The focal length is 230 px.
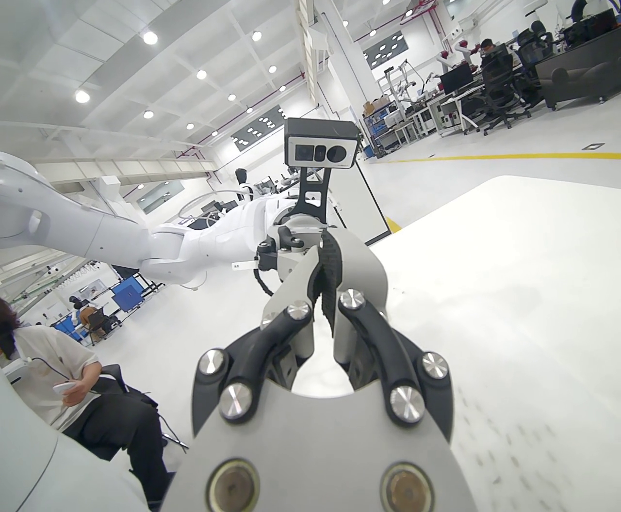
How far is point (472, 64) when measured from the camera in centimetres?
352.2

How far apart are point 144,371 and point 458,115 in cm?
577.4

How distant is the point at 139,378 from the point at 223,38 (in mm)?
5099

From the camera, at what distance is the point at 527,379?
0.591ft

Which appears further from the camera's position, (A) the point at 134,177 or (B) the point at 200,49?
(A) the point at 134,177

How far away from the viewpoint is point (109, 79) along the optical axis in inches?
118.46

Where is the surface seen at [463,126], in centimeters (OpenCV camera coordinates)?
(240.0, -183.4, 361.4)

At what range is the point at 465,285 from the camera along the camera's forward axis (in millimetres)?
313

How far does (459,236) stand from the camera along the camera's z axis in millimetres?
421

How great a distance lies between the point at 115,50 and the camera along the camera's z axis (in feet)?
9.00

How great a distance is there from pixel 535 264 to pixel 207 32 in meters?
4.88

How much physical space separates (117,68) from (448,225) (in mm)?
4555

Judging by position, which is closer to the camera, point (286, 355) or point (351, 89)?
point (286, 355)

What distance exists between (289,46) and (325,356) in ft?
21.25

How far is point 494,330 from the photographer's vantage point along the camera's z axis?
23.6 cm

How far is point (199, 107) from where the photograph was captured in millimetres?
5109

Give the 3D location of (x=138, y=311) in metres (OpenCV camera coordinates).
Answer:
(-3.442, 1.381, 4.389)

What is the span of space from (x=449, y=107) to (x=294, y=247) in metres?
4.85

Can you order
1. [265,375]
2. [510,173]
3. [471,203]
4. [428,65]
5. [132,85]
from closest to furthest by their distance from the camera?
1. [265,375]
2. [471,203]
3. [510,173]
4. [132,85]
5. [428,65]

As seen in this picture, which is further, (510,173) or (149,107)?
(149,107)

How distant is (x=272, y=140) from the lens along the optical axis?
5.71 meters

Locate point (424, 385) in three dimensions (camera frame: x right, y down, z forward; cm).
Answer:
(3.2, 4.1, 6.3)

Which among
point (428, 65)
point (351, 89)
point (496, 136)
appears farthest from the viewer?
point (428, 65)
